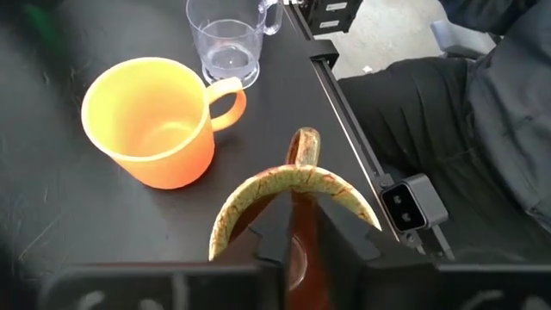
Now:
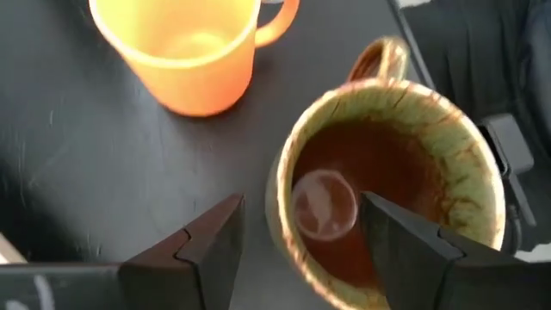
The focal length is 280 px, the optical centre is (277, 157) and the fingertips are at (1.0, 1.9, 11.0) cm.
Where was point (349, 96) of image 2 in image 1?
[267, 178]
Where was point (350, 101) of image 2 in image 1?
[270, 181]
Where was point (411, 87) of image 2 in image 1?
[314, 169]
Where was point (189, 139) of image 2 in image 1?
[165, 208]
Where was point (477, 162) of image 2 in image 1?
[368, 221]
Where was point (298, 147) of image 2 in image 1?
[229, 219]
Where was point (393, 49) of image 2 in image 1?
[307, 138]
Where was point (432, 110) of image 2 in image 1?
[333, 185]
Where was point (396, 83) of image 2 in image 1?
[302, 166]
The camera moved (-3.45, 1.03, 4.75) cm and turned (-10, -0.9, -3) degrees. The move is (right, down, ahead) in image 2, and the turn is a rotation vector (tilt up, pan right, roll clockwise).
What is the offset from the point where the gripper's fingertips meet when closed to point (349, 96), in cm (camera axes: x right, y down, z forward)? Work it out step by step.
Match in image 1: (267, 178)
Lens distortion: small
Without the rotation = (267, 178) rotated by (10, 0.9, 3) degrees = (272, 129)
Shift in x = 272 - 349 = -77 px
Pixels from centre = 272 - 277 = -5 px
Depth = (focal length * move right - pixels from centre * move ahead) / shift = (280 * (-3.45) - (-5) * 4.75) / (-77) = (-966 - (-23.75)) / (-77) = -942.25 / (-77) = 12.2 cm
Right of the camera = (x - centre x) * depth / focal length = (349 - 277) * 12.2 / 280 = 3.1 cm
Down from the camera = (y - centre y) * depth / focal length = (96 - 157) * 12.2 / 280 = -2.7 cm
Offset = (right, down, depth) - fingertips = (3.1, -2.7, 12.2) - (1.0, 1.9, 11.0) = (2.1, -4.6, 1.2) cm
Between the fingers? no
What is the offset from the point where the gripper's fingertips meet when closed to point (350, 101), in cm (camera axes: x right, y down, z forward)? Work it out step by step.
Match in image 1: (270, 181)
Lens distortion: small
Without the rotation = (270, 181) rotated by (10, 0.9, 3) degrees = (274, 132)
Shift in x = 274 - 350 = -76 px
Pixels from centre = 274 - 277 = -3 px
Depth = (focal length * move right - pixels from centre * move ahead) / shift = (280 * (-3.45) - (-3) * 4.75) / (-76) = (-966 - (-14.25)) / (-76) = -951.75 / (-76) = 12.5 cm
Right of the camera = (x - centre x) * depth / focal length = (350 - 277) * 12.5 / 280 = 3.3 cm
Down from the camera = (y - centre y) * depth / focal length = (101 - 157) * 12.5 / 280 = -2.5 cm
Offset = (right, down, depth) - fingertips = (3.3, -2.5, 12.5) - (1.0, 1.9, 11.0) = (2.3, -4.4, 1.5) cm
Between the fingers? no
